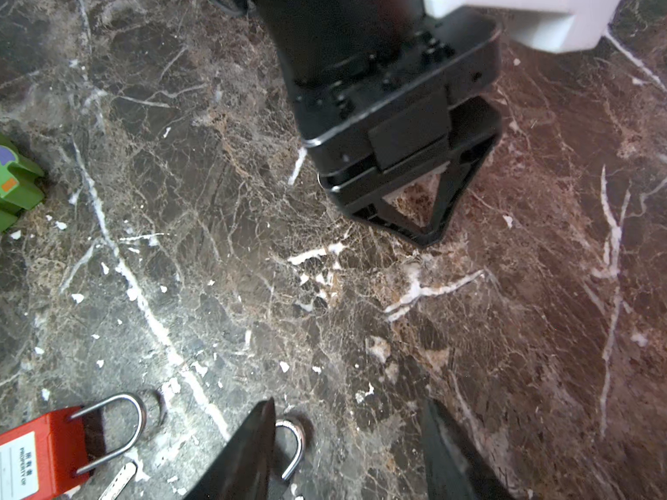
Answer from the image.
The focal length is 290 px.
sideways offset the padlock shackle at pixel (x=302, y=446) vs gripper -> 0.023 meters left
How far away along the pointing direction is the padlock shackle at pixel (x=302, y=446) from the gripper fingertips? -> approximately 0.037 meters
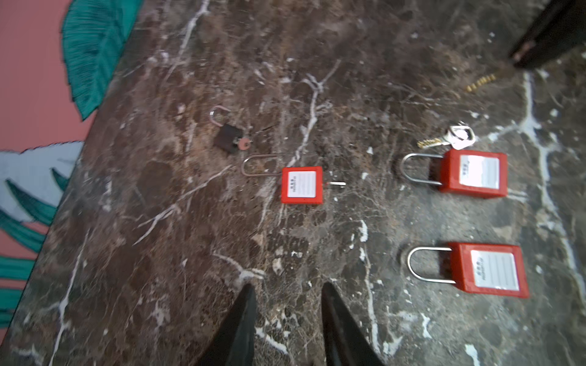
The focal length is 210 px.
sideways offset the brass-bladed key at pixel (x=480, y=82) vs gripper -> 0.216 meters right
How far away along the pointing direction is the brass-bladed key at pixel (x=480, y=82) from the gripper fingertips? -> approximately 0.181 meters
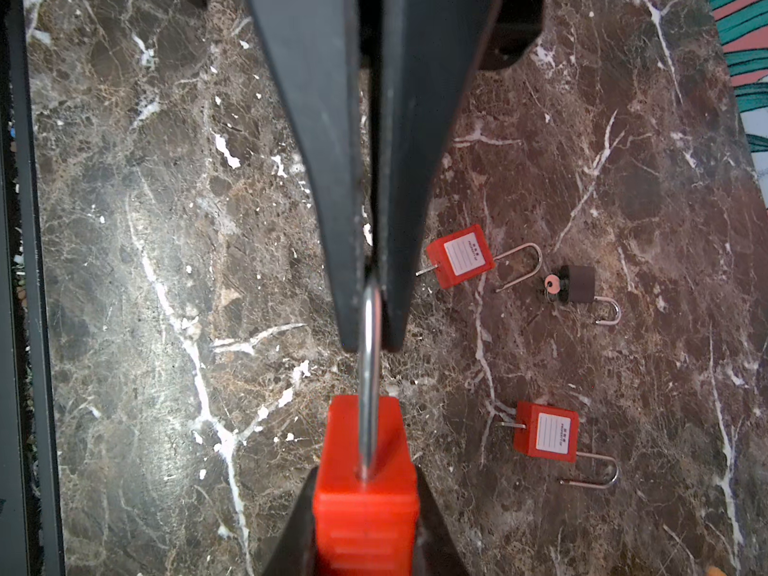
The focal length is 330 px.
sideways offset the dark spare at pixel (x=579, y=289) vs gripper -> 0.205 meters right
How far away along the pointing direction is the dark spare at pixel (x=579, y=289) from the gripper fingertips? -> approximately 0.206 meters
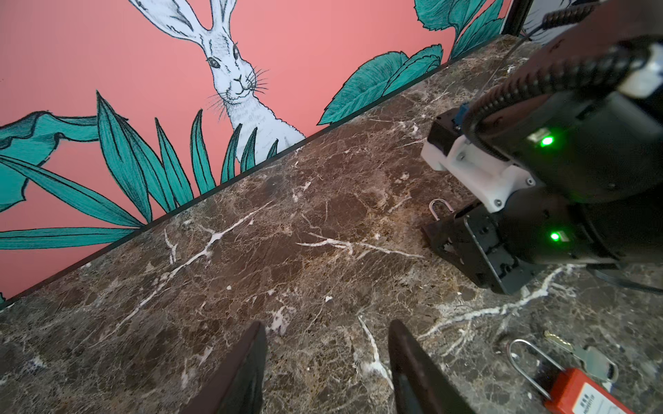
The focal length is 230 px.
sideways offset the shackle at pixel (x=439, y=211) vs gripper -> 0.165 meters right
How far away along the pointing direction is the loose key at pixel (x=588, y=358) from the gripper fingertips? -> approximately 0.067 meters
